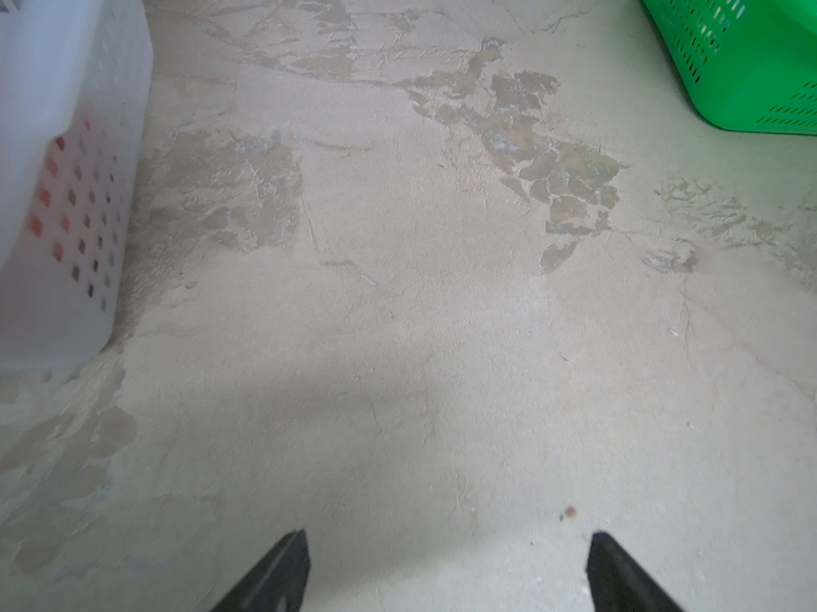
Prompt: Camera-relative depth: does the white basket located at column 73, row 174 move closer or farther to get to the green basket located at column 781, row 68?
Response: Farther.

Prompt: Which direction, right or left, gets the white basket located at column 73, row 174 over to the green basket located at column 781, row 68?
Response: Right.

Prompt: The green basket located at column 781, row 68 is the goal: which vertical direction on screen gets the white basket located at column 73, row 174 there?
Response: Up.

